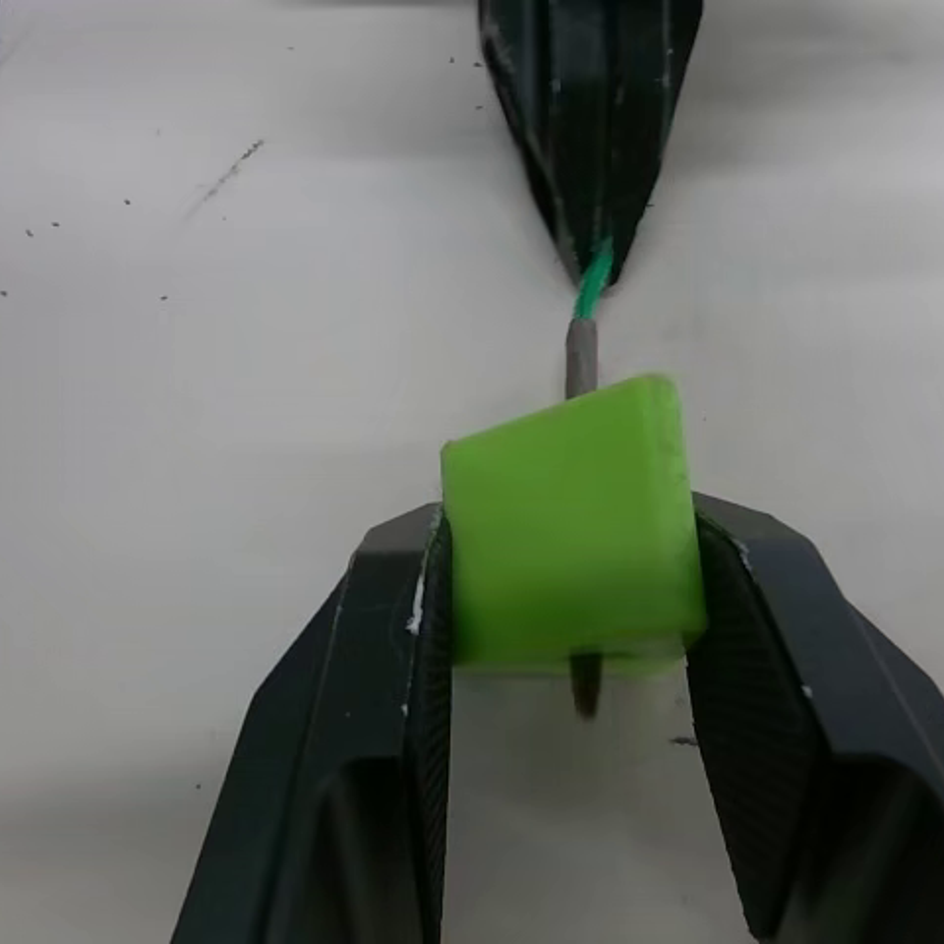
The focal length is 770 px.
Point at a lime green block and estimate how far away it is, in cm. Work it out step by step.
Pixel: (567, 500)
Opposite edges: (453, 541), (694, 513)
Apparent size = sqrt((694 - 453)**2 + (541 - 513)**2) = 243 px
Real size ~ 2.7 cm
Depth = focal length * real size / apparent size = 770 * 2.7 / 243 = 8.6 cm
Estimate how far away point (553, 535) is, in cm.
8.2
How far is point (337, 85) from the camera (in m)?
0.135
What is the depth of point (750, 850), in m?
0.070
